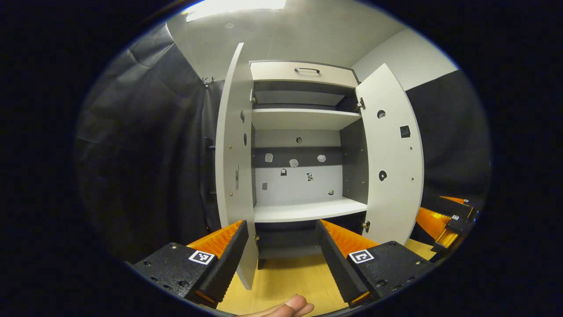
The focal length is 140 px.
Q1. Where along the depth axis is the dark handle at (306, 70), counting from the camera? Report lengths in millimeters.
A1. 479 mm

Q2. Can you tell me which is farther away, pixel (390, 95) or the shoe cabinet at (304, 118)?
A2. the shoe cabinet at (304, 118)

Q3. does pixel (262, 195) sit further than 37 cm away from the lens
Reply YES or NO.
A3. YES

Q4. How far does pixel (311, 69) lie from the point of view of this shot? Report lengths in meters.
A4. 0.471 m

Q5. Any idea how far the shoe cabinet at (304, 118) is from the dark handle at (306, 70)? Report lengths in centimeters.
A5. 25.3 cm

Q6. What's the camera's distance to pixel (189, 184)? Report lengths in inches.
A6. 28.0 in

